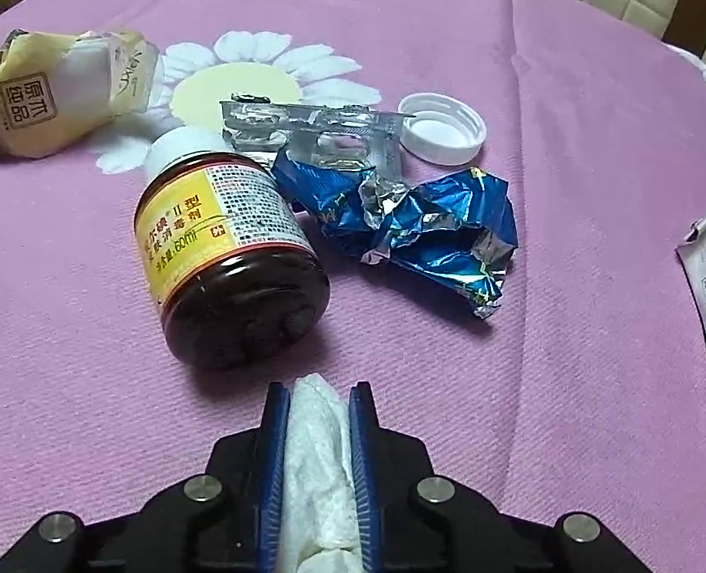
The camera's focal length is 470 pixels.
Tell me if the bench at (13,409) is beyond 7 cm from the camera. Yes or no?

Yes

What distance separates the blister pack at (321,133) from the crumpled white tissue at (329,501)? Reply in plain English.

Roughly 14.0 cm.

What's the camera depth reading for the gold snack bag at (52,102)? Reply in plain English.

The depth is 15.1 cm.

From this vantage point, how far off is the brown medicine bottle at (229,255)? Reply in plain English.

Roughly 10.0 cm.

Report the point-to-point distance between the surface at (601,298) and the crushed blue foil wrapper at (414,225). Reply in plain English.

The distance is about 8.7 cm.

